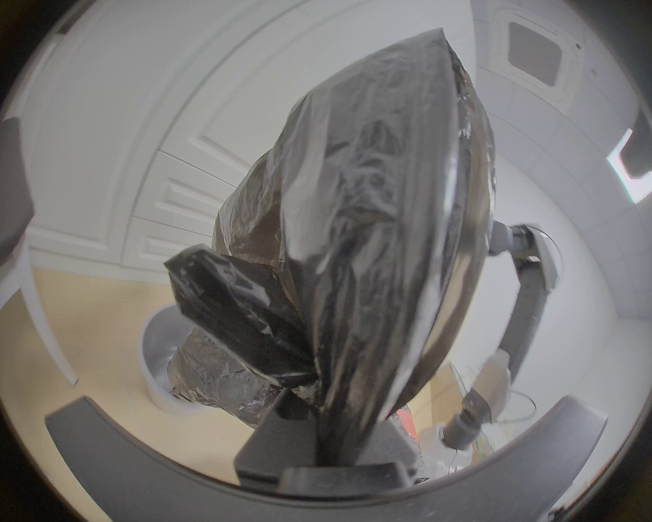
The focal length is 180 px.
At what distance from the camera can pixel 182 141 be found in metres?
0.276

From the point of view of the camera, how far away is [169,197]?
0.341 meters

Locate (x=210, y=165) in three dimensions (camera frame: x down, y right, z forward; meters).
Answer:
(-0.242, -0.288, 0.359)

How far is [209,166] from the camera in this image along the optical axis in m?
0.359

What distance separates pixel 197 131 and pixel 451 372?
99.11 inches

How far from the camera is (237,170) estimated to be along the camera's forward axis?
1.369 ft

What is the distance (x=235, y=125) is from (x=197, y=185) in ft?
0.582

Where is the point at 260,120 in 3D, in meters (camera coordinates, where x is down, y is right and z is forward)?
(-0.353, -0.160, 0.348)

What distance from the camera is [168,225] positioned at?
15.30 inches

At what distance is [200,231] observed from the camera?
471 mm

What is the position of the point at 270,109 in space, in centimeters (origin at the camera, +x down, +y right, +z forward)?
(-37.9, -13.6, 34.0)

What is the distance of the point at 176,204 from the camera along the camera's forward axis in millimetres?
366

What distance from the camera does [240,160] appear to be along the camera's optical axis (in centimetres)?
40.2

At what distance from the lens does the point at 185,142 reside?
281 millimetres
